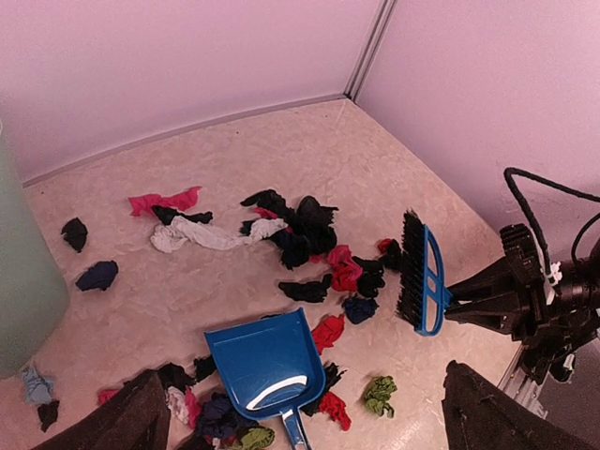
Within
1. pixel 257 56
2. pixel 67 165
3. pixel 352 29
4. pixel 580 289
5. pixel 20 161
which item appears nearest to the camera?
pixel 580 289

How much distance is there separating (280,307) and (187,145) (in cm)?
34.6

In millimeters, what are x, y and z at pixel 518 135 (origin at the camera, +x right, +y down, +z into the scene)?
(478, -198, 600)

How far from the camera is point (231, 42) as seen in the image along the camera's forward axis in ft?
1.804

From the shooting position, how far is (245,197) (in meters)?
0.538

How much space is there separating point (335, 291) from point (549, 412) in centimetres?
46.3

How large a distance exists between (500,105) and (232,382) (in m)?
0.730

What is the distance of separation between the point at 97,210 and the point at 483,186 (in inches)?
31.77

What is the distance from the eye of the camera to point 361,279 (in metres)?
0.476

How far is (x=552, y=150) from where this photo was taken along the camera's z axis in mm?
548

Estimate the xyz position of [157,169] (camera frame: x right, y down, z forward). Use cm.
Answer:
(-24.4, -9.6, 52.6)

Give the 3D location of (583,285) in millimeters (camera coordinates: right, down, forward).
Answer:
(268, 57, 231)

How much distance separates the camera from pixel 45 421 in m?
0.246

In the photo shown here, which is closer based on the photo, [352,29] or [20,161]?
[20,161]

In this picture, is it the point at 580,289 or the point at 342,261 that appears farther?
the point at 342,261

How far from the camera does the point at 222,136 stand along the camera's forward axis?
619 mm

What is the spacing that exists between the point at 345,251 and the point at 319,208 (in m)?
0.086

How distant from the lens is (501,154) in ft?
2.142

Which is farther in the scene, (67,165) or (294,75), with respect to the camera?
(294,75)

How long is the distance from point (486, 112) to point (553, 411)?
635 mm

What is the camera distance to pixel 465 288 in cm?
30.3

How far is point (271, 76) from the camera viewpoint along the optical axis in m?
0.686

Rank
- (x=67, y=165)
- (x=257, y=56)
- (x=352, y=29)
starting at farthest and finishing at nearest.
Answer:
(x=352, y=29)
(x=257, y=56)
(x=67, y=165)
